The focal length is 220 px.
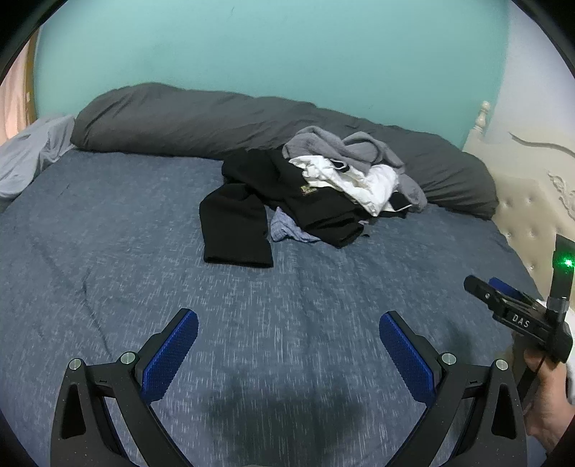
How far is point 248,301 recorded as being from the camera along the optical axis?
30.8 centimetres

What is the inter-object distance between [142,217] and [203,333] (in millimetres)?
277

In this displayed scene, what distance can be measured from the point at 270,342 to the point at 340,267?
19.5cm

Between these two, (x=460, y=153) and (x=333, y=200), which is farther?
(x=460, y=153)

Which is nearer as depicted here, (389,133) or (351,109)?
(389,133)

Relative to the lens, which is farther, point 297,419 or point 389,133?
point 389,133

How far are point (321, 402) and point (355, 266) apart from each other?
0.258 metres

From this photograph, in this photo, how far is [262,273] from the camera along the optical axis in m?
0.350

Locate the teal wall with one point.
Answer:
(270,47)

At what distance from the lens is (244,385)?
219mm

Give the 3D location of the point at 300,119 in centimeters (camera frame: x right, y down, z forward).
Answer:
(3.4, -37.7, 59.2)

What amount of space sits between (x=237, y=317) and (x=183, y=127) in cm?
54.4

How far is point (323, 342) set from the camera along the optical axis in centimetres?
28.3

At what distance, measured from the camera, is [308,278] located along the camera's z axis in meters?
0.363

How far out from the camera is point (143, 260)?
0.307 meters

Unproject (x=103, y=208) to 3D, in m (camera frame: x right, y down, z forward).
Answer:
(-0.418, -0.081, 0.363)

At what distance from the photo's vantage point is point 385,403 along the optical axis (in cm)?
22.2

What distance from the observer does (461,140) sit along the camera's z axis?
32.71 inches
